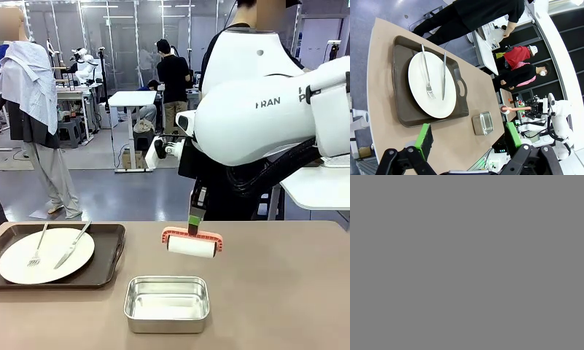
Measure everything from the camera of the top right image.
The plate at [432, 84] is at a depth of 0.5 metres.
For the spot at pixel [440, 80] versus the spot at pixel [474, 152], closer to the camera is the spot at pixel [440, 80].
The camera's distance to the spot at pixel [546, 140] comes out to 3.2 metres.
